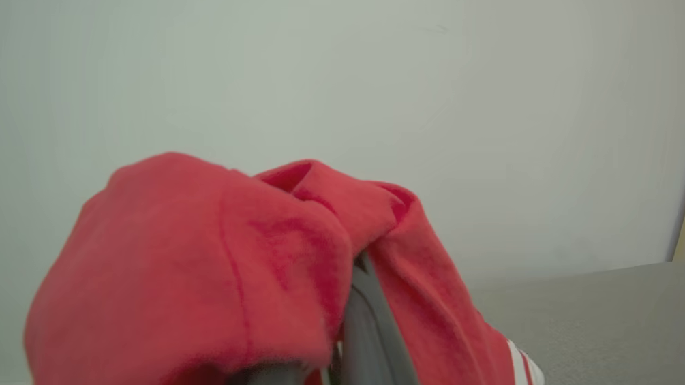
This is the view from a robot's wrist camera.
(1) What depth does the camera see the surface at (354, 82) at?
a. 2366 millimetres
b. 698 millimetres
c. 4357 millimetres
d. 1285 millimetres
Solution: b
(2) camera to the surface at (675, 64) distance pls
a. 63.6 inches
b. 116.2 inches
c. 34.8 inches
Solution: c
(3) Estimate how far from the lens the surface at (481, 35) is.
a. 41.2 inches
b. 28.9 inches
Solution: b
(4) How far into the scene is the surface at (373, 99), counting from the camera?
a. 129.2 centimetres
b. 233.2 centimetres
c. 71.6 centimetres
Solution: c
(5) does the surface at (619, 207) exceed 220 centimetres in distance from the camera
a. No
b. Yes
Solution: a
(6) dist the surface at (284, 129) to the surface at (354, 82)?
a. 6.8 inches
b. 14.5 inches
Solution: a
